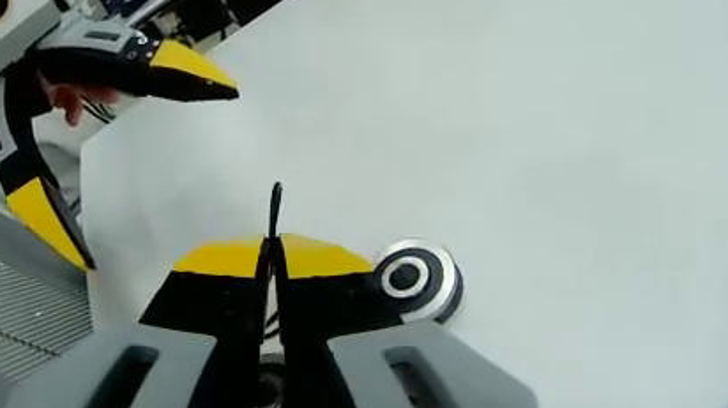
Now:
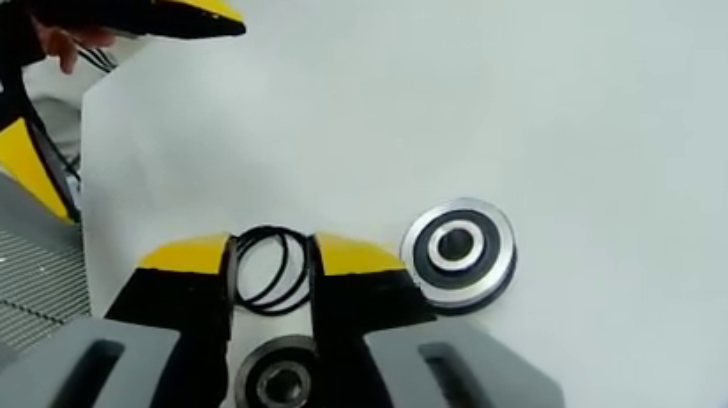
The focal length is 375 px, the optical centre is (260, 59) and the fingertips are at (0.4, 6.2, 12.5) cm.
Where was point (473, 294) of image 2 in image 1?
[420, 316]
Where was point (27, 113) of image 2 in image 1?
[41, 172]
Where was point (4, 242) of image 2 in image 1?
[12, 281]
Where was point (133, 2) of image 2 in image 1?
[133, 67]
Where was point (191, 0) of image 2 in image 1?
[187, 68]
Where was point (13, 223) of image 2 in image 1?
[21, 263]
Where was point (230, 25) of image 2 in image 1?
[224, 90]
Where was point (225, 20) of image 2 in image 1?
[219, 86]
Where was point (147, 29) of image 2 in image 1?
[147, 91]
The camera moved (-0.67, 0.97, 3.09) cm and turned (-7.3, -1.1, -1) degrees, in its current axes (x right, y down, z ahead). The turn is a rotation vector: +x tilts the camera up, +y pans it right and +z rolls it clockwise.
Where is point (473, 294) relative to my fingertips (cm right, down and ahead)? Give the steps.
Match in image 1: (420, 316)
Lens distortion: too large to triangulate
Depth ≈ 8.7 cm
Right of the camera ≈ 6.8 cm
Down from the camera ≈ 7.5 cm
From the fingertips = (right, down, depth) - fingertips = (6.8, 7.5, 8.7) - (0.4, 6.2, 12.5) = (6.4, 1.3, -3.8) cm
Between the fingers? no
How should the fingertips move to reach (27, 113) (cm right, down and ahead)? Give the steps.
Match in image 1: (41, 172)
Lens distortion: too large to triangulate
Depth ≈ 13.6 cm
Right of the camera ≈ -9.9 cm
Down from the camera ≈ 2.3 cm
From the fingertips = (right, down, depth) - fingertips = (-9.9, 2.3, 13.6) - (0.4, 6.2, 12.5) = (-10.3, -3.9, 1.1) cm
Between the fingers? no
